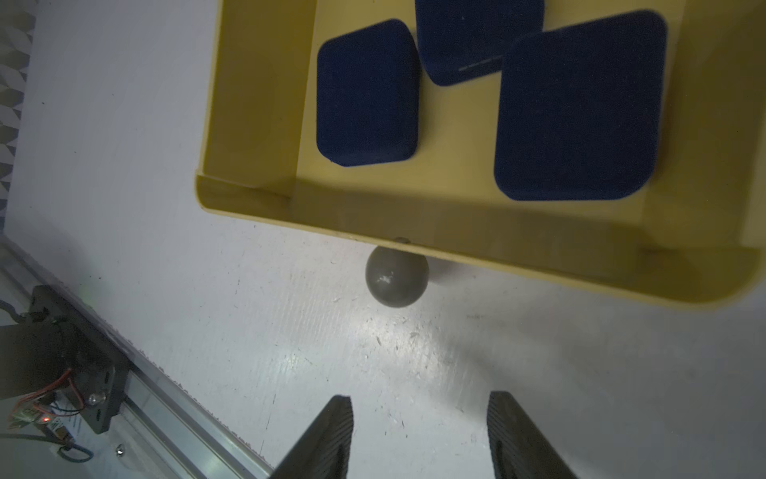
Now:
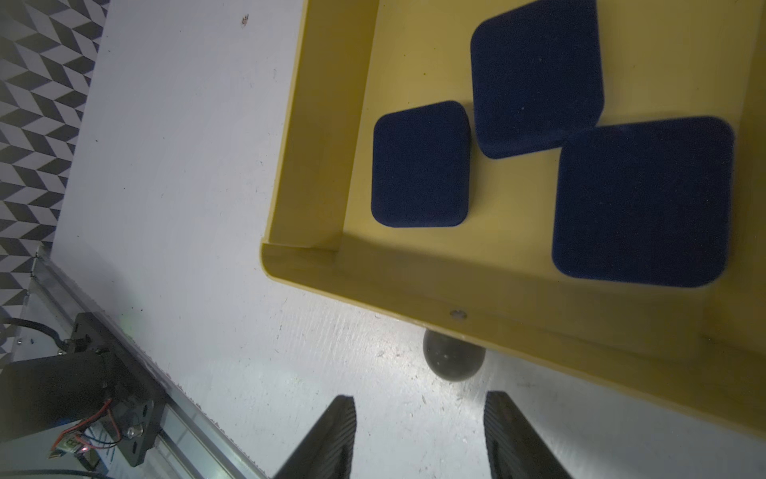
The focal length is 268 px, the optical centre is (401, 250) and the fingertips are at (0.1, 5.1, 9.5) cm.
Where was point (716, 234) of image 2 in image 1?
[647, 133]
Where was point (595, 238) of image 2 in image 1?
[534, 151]
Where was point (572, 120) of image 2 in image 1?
[512, 29]
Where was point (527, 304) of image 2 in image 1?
[474, 234]
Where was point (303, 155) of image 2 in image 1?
[242, 85]
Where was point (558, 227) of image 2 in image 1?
[498, 144]
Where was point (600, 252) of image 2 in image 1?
[539, 164]
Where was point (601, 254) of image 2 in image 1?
[540, 166]
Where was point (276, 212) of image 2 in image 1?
[210, 142]
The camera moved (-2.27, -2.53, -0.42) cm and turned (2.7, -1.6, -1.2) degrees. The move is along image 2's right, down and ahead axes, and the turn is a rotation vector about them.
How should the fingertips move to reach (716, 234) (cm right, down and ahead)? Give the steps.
In image 1: (647, 133)
Lens distortion: small
With the camera's turn undone = (647, 133) rotated by (-2.7, 1.6, 1.2) degrees = (659, 150)
Disparity in y = 150 - 234 = -84 px
Pixels from centre = 150 - 250 = -100 px
Depth = (focal length * move down - pixels from centre * move ahead) / disparity = (268 * (-2.53) - (-100) * (-0.42)) / (-84) = (-678.04 - 42) / (-84) = -720.04 / (-84) = 8.6 cm
Right of the camera = (x - centre x) * depth / focal length = (716 - 401) * 8.6 / 268 = 10.1 cm
Down from the camera = (y - centre y) * depth / focal length = (234 - 250) * 8.6 / 268 = -0.5 cm
From the fingertips = (right, down, depth) - fingertips = (10.1, -0.5, 8.6) - (0.1, 5.1, 9.5) = (10.0, -5.6, -0.9) cm
Would the fingertips close on that exact spot? no
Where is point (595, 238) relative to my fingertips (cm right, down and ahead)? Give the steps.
In image 1: (534, 151)
Lens distortion: small, but non-square pixels can throw off triangulation
Estimated depth ≈ 10.9 cm
Right of the camera = (x - centre x) * depth / focal length = (595 - 401) * 10.9 / 268 = 7.9 cm
Down from the camera = (y - centre y) * depth / focal length = (238 - 250) * 10.9 / 268 = -0.5 cm
From the fingertips = (right, down, depth) - fingertips = (7.9, -0.5, 10.9) - (0.1, 5.1, 9.5) = (7.8, -5.6, 1.4) cm
Would the fingertips close on that exact spot? no
